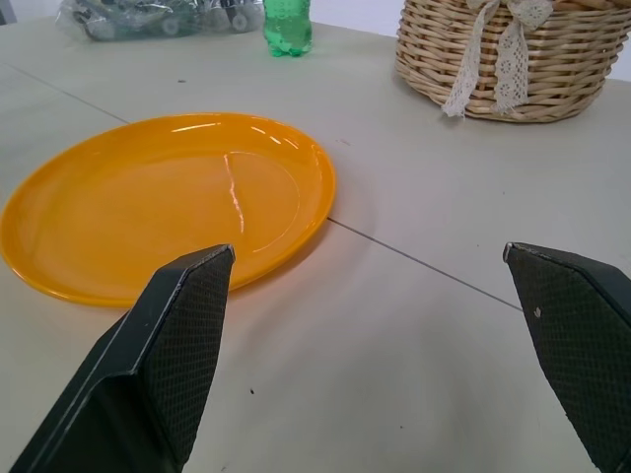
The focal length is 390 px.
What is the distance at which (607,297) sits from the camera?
0.221ft

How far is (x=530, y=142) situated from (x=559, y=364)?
0.995 ft

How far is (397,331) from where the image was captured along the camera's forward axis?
0.182 meters

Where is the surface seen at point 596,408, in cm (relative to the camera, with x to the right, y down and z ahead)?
(5.1, 3.1, 6.9)

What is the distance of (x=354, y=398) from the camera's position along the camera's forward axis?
0.156 m

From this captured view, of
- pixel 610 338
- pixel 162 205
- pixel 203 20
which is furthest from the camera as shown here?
pixel 203 20

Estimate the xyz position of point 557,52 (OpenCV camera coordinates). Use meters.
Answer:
(0.198, -0.148, 0.309)

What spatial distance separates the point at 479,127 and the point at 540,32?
0.272 feet

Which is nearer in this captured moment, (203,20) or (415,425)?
(415,425)

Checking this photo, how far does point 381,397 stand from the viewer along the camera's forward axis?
0.156 meters

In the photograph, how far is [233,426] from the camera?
14.6 centimetres

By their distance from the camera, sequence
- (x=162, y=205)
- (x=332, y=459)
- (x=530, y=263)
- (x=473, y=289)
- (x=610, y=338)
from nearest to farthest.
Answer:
(x=610, y=338) < (x=530, y=263) < (x=332, y=459) < (x=473, y=289) < (x=162, y=205)

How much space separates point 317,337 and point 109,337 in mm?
126

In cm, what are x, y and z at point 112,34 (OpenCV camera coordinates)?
(-27.6, -28.2, 53.8)

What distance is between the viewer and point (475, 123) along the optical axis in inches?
13.96

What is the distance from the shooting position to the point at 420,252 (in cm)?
22.4

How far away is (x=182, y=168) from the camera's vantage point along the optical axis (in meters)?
0.289

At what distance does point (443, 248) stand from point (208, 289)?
174 millimetres

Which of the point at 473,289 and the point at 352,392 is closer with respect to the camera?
the point at 352,392

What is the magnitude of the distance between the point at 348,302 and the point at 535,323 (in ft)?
0.369

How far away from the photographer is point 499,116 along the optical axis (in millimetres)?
351

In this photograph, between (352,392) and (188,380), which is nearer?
(188,380)

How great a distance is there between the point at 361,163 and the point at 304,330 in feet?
0.525
